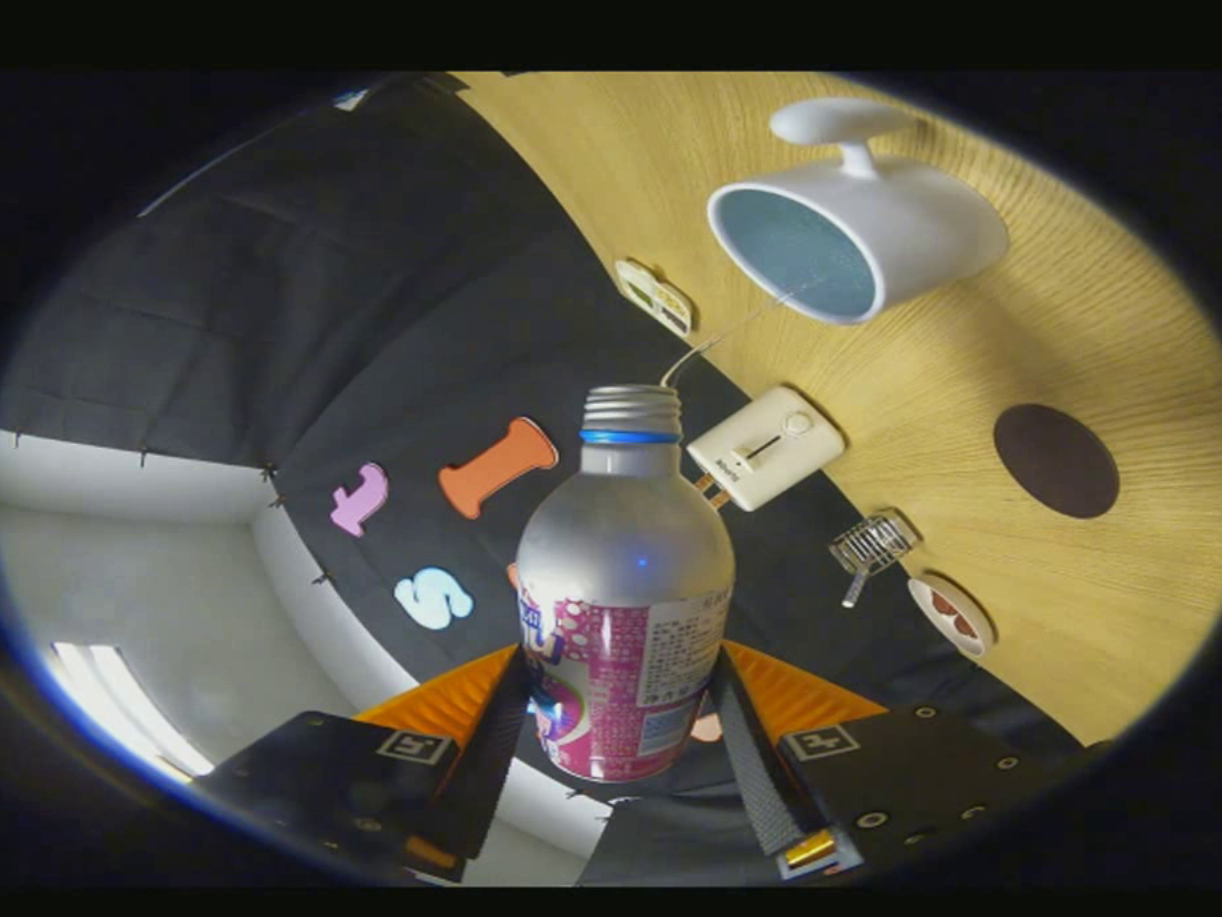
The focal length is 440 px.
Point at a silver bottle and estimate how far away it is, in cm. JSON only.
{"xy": [626, 564], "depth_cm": 10.1}
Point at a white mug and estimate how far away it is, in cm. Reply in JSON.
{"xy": [857, 231], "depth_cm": 7.3}
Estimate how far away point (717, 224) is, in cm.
12.2
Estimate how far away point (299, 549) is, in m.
1.32
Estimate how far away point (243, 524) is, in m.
1.37
